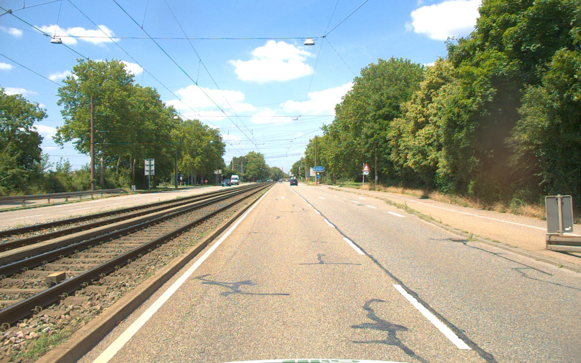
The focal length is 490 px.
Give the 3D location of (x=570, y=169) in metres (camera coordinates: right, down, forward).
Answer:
(9.59, -0.30, 17.05)

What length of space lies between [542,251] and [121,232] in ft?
37.3

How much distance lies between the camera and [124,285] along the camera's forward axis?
725 centimetres

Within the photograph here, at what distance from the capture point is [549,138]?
627 inches

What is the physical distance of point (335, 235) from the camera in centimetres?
1433

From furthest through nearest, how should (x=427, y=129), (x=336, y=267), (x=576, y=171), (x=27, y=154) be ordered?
(x=27, y=154) > (x=427, y=129) > (x=576, y=171) > (x=336, y=267)

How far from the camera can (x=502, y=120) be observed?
2713cm

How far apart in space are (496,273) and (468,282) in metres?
1.18

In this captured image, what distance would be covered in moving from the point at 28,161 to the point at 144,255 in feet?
139

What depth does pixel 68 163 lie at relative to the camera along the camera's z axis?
177 feet

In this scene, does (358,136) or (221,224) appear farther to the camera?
(358,136)

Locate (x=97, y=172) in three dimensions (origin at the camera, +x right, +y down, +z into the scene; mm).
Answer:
(-27711, -766, 68423)

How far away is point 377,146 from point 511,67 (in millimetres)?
44146

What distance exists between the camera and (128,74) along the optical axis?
2598 inches

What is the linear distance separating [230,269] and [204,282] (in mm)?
1162

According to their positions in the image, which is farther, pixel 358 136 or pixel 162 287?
pixel 358 136

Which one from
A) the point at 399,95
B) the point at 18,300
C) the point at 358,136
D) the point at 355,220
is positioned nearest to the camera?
the point at 18,300

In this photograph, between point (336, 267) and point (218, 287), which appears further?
point (336, 267)

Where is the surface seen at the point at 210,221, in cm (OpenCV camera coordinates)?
(-321, 154, 1850)

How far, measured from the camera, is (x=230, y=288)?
23.8 feet

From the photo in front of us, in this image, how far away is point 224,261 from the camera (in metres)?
9.67

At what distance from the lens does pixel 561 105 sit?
1469 centimetres

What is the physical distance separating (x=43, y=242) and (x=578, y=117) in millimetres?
16093
